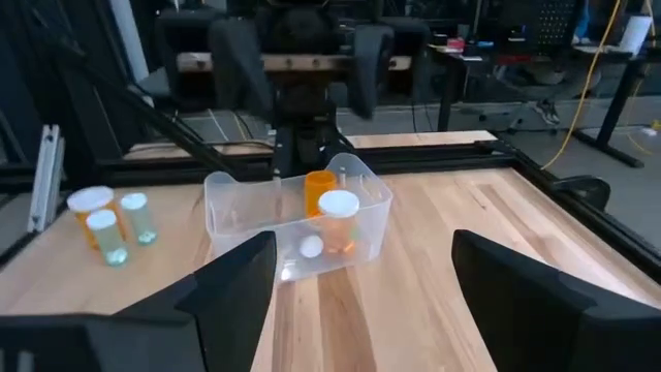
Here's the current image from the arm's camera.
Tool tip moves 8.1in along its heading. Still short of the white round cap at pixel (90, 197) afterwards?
yep
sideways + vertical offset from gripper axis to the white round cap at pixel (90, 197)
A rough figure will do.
left: 30cm, then down: 9cm
